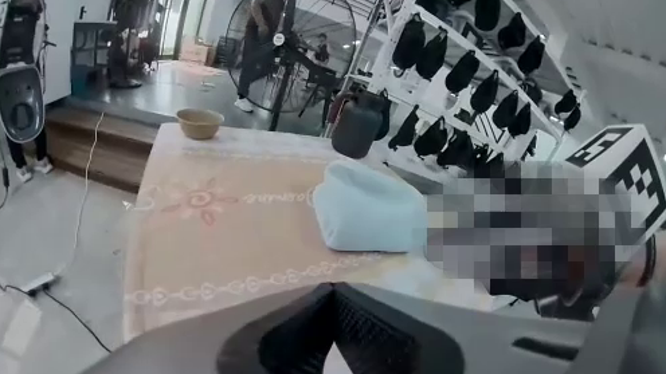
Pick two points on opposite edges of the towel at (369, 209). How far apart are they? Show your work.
Real size ≈ 14.5 cm
Endpoints: (367, 251), (372, 167)
Size in the image = √((372 - 367)² + (251 - 167)²) = 84 px
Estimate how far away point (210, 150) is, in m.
0.414
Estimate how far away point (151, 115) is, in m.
1.388
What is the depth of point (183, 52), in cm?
371.6
